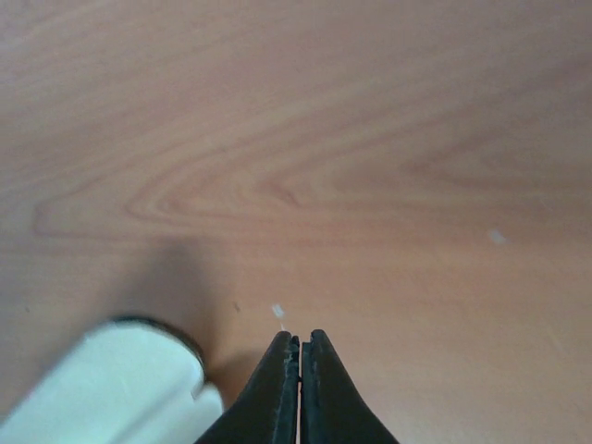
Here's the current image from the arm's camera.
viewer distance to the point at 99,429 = 201mm
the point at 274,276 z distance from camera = 179mm
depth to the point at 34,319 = 250mm
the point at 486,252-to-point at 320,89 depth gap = 33mm
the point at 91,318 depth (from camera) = 228mm
